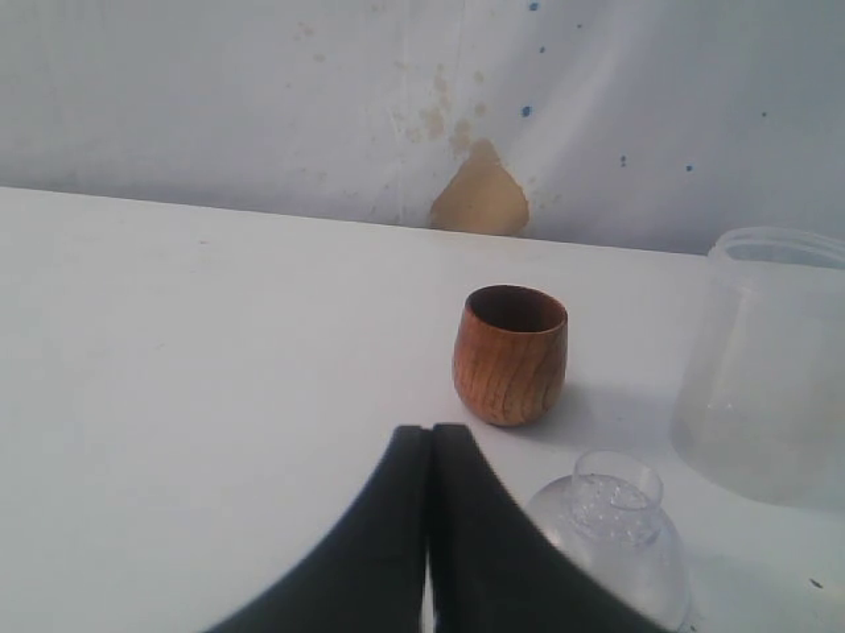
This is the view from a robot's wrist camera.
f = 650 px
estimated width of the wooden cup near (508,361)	7.0 cm.
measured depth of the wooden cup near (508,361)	39.2 cm.
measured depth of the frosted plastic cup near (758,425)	37.0 cm.
